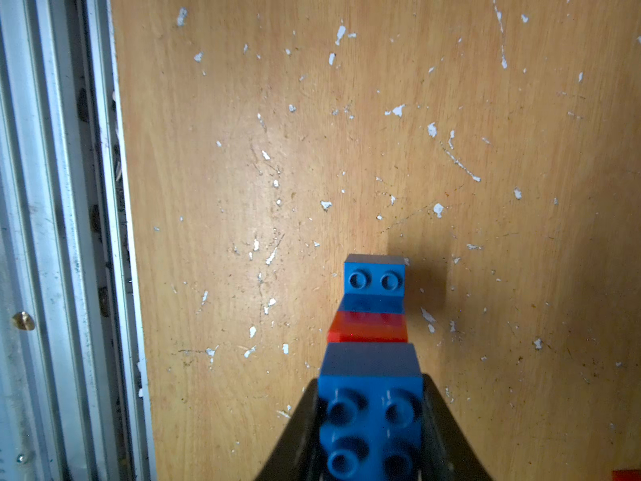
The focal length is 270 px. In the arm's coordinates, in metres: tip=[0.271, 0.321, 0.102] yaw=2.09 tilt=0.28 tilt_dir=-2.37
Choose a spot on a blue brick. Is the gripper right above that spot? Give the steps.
Blue brick: pixel (371, 381)
Spot straight below the gripper: (363, 392)
Gap right in the image ≈ 0.004 m
Gap up in the image ≈ 0.016 m
Image right, in the arm's axes = (cos(yaw), sin(yaw)) = (cos(2.09), sin(2.09)) = (-0.496, 0.868)
Image up, in the arm's axes = (-sin(yaw), cos(yaw)) = (-0.868, -0.496)
Move = gap right × image right + gap up × image up = 0.004 × (-0.496, 0.868) + 0.016 × (-0.868, -0.496) = (-0.016, -0.004) m
Target = tip + move = (0.271, 0.321) + (-0.016, -0.004) = (0.255, 0.317) m
Distance to move = √((-0.016)² + (-0.004)²) = 0.016 m
Lined up (within 0.02 m)? 0.016 < 0.02, so yes
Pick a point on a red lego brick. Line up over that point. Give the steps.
Red lego brick: pixel (355, 326)
Spot straight below the gripper: (363, 392)
Gap right in the image ≈ -0.004 m
Gap up in the image ≈ 0.017 m
Image right, in the arm's axes = (cos(yaw), sin(yaw)) = (cos(2.09), sin(2.09)) = (-0.496, 0.868)
Image up, in the arm's axes = (-sin(yaw), cos(yaw)) = (-0.868, -0.496)
Move = gap right × image right + gap up × image up = -0.004 × (-0.496, 0.868) + 0.017 × (-0.868, -0.496) = (-0.013, -0.012) m
Target = tip + move = (0.271, 0.321) + (-0.013, -0.012) = (0.258, 0.309) m
Distance to move = √((-0.013)² + (-0.012)²) = 0.018 m
Lined up before moving (within 0.02 m)? 0.018 < 0.02, so yes
